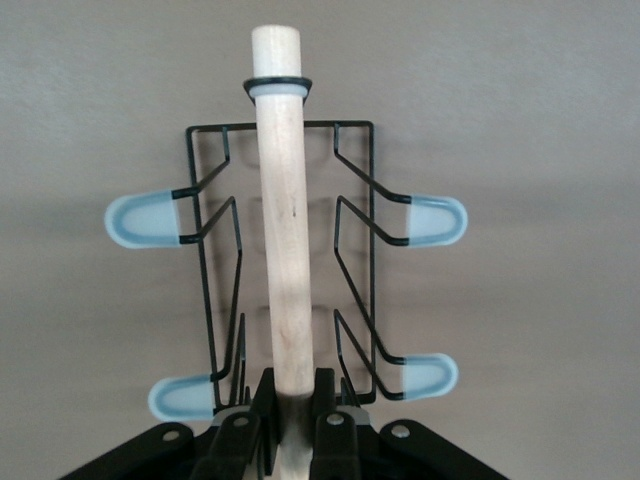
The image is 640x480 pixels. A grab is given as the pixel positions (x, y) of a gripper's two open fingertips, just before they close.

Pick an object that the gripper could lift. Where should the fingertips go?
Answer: [[332, 155], [404, 206]]

